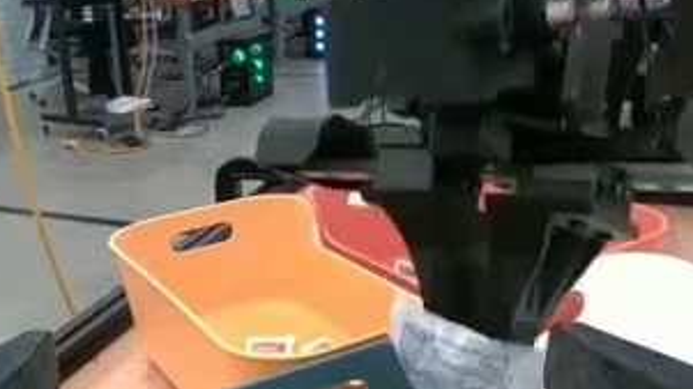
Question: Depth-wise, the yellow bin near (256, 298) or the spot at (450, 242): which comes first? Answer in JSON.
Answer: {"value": "spot at (450, 242)"}

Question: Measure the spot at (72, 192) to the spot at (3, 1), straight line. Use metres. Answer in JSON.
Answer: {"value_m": 1.74}

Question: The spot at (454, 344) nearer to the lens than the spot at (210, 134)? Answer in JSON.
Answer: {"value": true}

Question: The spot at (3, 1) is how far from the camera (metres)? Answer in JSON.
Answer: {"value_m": 3.87}

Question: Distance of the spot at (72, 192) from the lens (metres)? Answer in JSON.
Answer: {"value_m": 2.76}

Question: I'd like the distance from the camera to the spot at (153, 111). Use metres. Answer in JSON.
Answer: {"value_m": 3.83}

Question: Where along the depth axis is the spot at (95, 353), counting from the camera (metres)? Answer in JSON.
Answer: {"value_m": 0.50}

